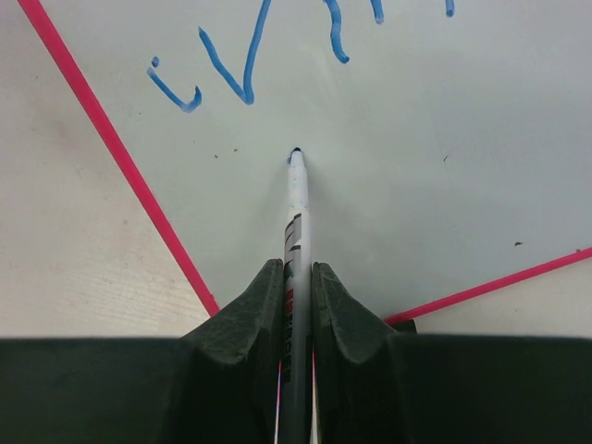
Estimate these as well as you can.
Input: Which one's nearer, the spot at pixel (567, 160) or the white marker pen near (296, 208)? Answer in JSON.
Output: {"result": "white marker pen near (296, 208)"}
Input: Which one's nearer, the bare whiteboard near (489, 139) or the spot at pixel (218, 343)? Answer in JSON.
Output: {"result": "spot at pixel (218, 343)"}
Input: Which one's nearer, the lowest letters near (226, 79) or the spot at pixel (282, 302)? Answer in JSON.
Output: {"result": "spot at pixel (282, 302)"}
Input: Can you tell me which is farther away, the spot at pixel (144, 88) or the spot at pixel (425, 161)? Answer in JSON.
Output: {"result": "spot at pixel (425, 161)"}
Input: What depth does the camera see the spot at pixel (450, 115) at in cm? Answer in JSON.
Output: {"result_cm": 16.6}
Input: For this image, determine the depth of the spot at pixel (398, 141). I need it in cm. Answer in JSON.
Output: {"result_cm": 17.0}
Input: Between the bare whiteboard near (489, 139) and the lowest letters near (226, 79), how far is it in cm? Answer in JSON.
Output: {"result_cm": 11.5}
